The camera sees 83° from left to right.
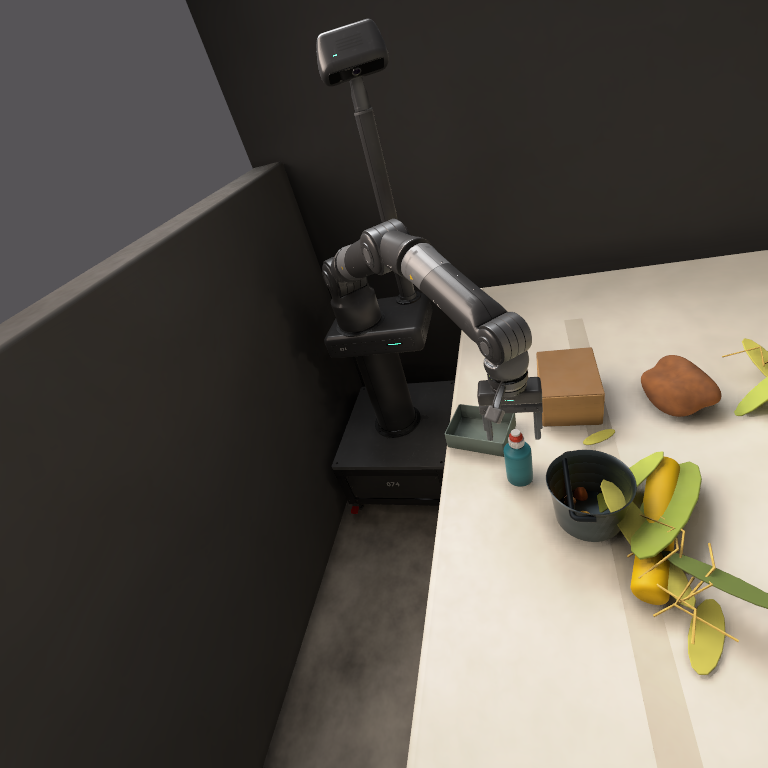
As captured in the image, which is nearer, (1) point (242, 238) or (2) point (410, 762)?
(2) point (410, 762)

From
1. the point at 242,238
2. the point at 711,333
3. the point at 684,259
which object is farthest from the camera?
the point at 684,259

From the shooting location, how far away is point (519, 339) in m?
0.694

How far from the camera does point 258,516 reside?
1316 mm

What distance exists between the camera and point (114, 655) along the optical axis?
847mm

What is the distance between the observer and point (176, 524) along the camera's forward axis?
1.014m

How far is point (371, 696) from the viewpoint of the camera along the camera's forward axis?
133.2 centimetres

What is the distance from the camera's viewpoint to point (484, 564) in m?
0.799

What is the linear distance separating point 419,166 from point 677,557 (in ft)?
4.483

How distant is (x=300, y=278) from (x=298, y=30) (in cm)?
76.1

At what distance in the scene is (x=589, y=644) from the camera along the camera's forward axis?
66.1 cm

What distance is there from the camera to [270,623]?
1337mm

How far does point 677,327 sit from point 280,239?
1275mm

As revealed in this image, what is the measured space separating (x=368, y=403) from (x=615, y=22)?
1508mm

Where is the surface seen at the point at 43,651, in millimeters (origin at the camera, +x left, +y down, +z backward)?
(570, 448, -727)

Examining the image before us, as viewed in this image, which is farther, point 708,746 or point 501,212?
point 501,212

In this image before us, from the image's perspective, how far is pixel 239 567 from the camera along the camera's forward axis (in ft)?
3.992

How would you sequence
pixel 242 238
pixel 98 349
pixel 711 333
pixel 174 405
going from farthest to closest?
pixel 242 238 → pixel 711 333 → pixel 174 405 → pixel 98 349

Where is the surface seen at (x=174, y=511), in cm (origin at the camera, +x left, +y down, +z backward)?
(48.8, 29.7, -101.1)

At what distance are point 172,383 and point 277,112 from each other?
1.051 meters

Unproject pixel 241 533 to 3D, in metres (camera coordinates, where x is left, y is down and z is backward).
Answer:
(0.405, 0.425, -1.235)

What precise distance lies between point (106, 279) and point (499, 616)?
981 millimetres

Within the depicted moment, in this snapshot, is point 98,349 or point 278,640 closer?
point 98,349
